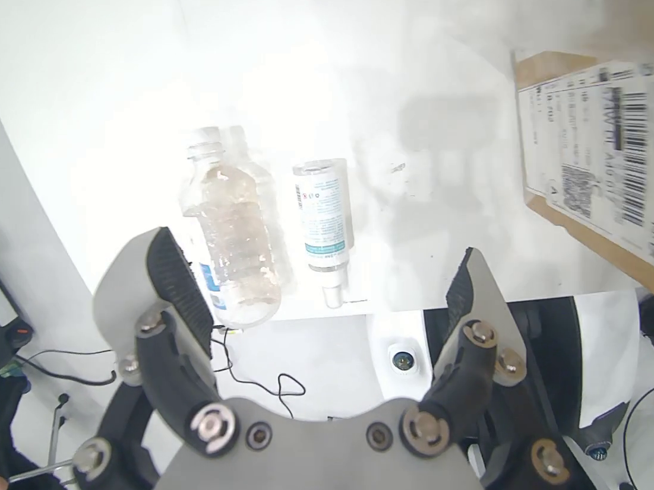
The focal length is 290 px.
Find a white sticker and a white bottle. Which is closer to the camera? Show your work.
White sticker: at (603, 134), depth ≈ 12.4 cm
White bottle: at (318, 180), depth ≈ 22.6 cm
Comparison: 12.4 < 22.6
Closer to the camera: white sticker
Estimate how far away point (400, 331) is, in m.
0.60
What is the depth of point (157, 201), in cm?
30.2
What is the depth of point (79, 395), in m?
1.60
